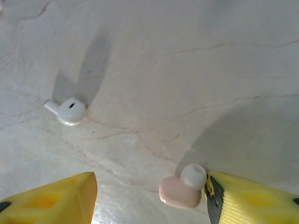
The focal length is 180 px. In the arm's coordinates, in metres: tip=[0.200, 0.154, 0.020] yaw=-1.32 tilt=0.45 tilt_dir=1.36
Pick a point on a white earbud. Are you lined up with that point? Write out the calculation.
White earbud: pixel (70, 111)
Where the gripper would land: (159, 168)
Gap right in the picture: about -0.052 m
Gap up in the picture: about 0.031 m
Picture right, in the arm's axes = (cos(yaw), sin(yaw)) = (cos(-1.32), sin(-1.32)) = (0.248, -0.969)
Picture up, in the arm's axes = (-sin(yaw), cos(yaw)) = (0.969, 0.248)
Move = gap right * picture right + gap up * picture up = -0.052 * (0.248, -0.969) + 0.031 * (0.969, 0.248) = (0.017, 0.058) m
Goal = tip + move = (0.200, 0.154) + (0.017, 0.058) = (0.217, 0.212) m
Distance to move = sqrt(0.017^2 + 0.058^2) = 0.060 m
Lined up (within 0.02 m)? 0.060 >= 0.02, so no
